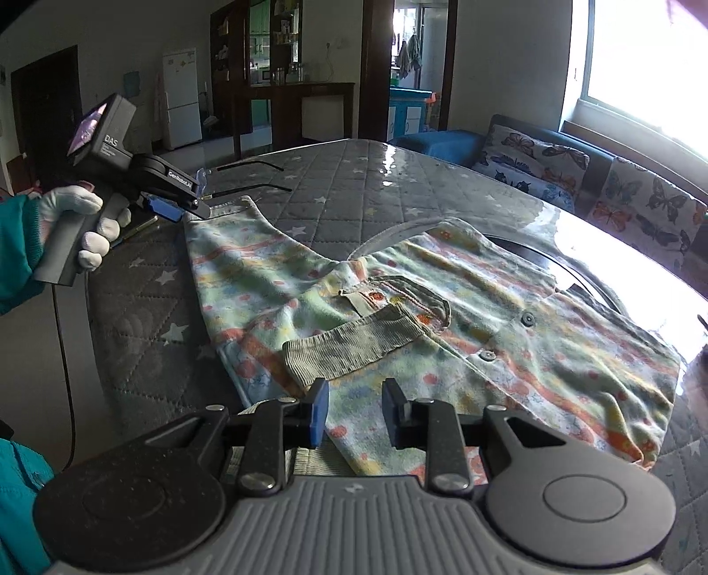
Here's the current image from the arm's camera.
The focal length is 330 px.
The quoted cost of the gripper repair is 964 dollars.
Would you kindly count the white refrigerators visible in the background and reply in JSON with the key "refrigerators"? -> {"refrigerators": 1}
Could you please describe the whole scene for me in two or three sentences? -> A multicoloured patterned garment is spread out on a table with a dark, quilted-looking cover printed with stars. A black gripper is in the foreground, and on the left a person in a teal sleeve and white glove holds another gripper device at the edge of the fabric. Behind the table are a blue sofa with butterfly-patterned cushions, a bright window and doorways leading to other rooms.
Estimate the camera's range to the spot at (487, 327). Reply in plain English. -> The picture puts the spot at (487, 327) at a depth of 0.259 metres.
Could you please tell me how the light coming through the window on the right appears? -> Very bright and overexposed
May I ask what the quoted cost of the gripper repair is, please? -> The quoted cost of the gripper repair is 964 dollars.
